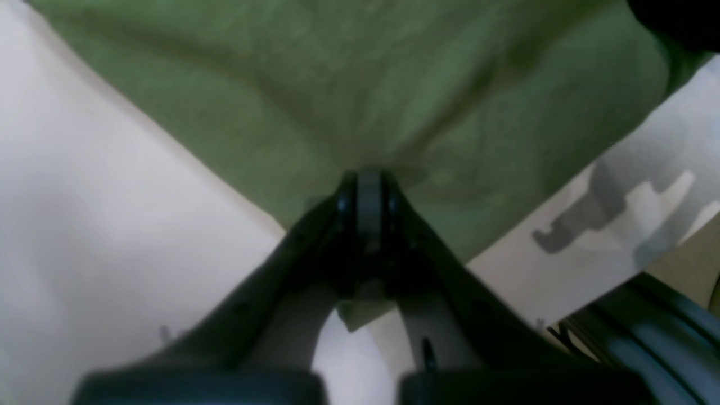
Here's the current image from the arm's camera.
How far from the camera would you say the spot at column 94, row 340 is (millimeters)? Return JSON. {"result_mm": 138}
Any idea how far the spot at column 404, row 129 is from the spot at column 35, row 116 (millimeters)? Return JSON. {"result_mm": 137}
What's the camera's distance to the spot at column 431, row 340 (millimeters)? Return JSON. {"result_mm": 74}
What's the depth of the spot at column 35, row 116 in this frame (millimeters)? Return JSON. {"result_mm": 109}
